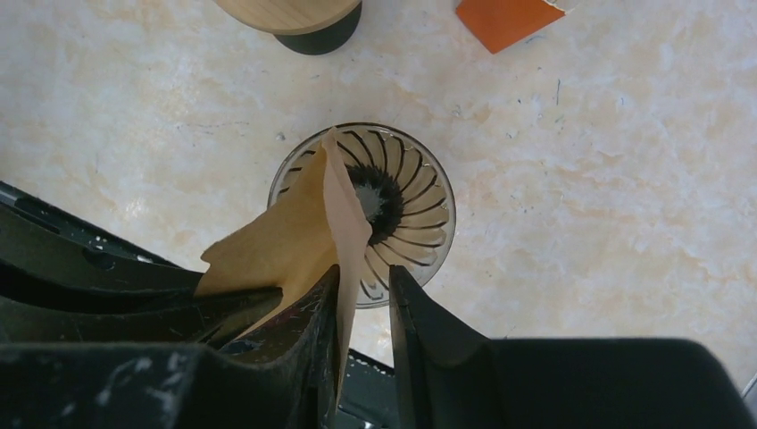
The distance from the fingertips to the brown paper coffee filter @ (269, 246) is 1.5 inches.
